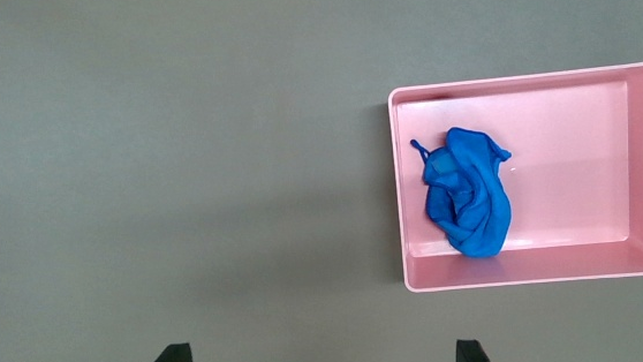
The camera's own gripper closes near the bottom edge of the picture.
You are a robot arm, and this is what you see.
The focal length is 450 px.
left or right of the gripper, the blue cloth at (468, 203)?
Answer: right
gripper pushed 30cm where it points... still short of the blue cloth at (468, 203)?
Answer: yes
